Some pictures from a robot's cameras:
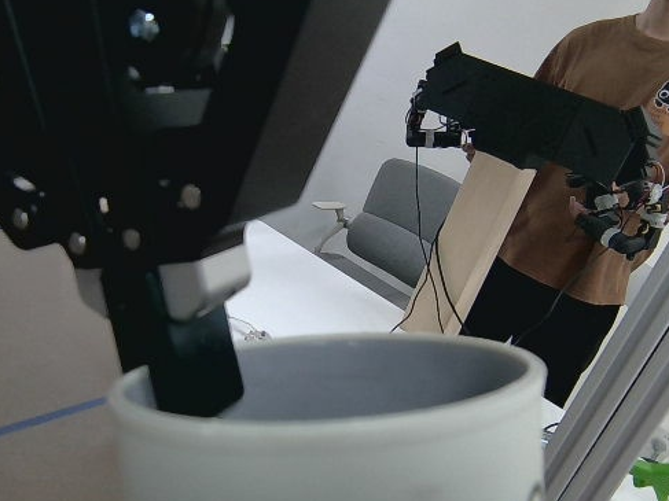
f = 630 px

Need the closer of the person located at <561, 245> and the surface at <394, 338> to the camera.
the surface at <394, 338>

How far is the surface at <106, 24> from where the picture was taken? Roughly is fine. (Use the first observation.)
136 mm

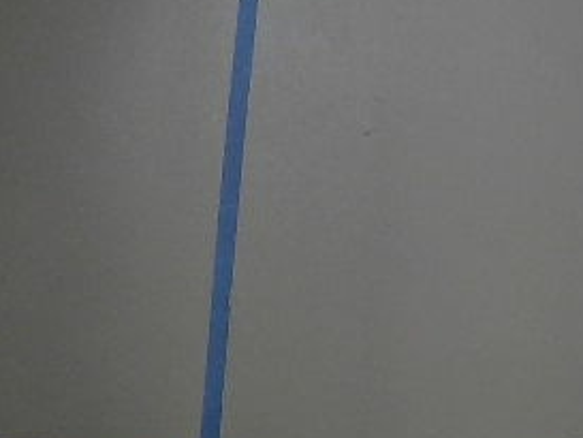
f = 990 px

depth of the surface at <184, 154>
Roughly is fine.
503 mm

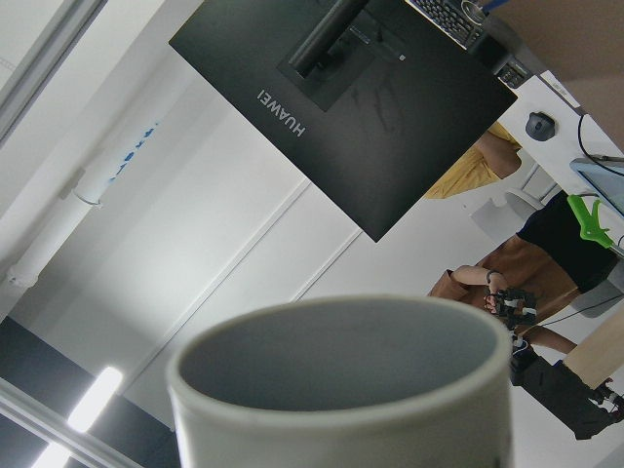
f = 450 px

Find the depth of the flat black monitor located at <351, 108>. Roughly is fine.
738 mm

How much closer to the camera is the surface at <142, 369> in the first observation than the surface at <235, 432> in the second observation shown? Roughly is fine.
329 mm

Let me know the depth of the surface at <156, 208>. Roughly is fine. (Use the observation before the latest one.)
492 mm

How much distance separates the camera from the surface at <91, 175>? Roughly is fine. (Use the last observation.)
2112 mm

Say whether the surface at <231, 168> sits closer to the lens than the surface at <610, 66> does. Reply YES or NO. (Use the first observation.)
YES

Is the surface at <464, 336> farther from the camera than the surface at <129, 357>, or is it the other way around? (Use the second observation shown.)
the surface at <464, 336>

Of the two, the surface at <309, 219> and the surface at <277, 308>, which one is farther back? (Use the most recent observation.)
the surface at <309, 219>

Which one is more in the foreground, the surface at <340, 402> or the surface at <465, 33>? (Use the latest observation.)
the surface at <340, 402>

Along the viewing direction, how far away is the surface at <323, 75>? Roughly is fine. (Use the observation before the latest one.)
543 mm

